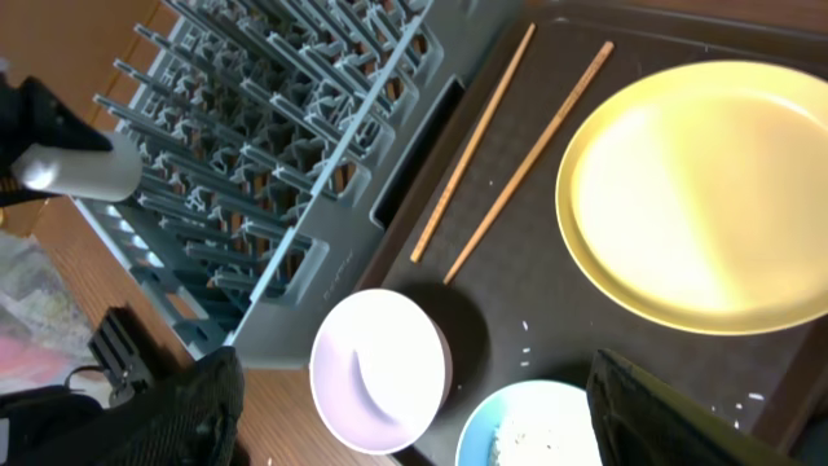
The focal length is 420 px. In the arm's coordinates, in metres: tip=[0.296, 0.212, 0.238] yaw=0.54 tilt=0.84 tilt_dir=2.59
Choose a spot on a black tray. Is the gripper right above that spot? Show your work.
Black tray: pixel (522, 284)
Where the gripper would land: (564, 368)
Error right in the picture ≈ -0.026 m
Error up in the picture ≈ 0.062 m
Picture right, in the arm's axes = (cos(yaw), sin(yaw)) = (cos(0.54), sin(0.54)) = (0.858, 0.514)
Picture up, in the arm's axes = (-sin(yaw), cos(yaw)) = (-0.514, 0.858)
Move = error right × picture right + error up × picture up = -0.026 × (0.858, 0.514) + 0.062 × (-0.514, 0.858) = (-0.054, 0.040) m
Target = tip + move = (0.296, 0.212) + (-0.054, 0.040) = (0.242, 0.252) m
Distance to move = √((-0.054)² + 0.040²) = 0.067 m
Lined up (within 0.02 m)? 0.067 ≥ 0.02, so no
